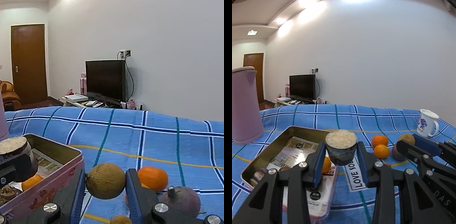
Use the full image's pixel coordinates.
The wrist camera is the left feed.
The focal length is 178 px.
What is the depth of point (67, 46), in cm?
301.5
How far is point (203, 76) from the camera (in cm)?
115.7
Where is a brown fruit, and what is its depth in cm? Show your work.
Pixel: (106, 180)
Edge pixels: (106, 162), (106, 199)
Apparent span = 199 - 162 = 37 px
Real span ≈ 2.5 cm
Depth = focal length * real span / apparent span = 178 * 2.5 / 37 = 12.0 cm
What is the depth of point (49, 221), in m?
0.07
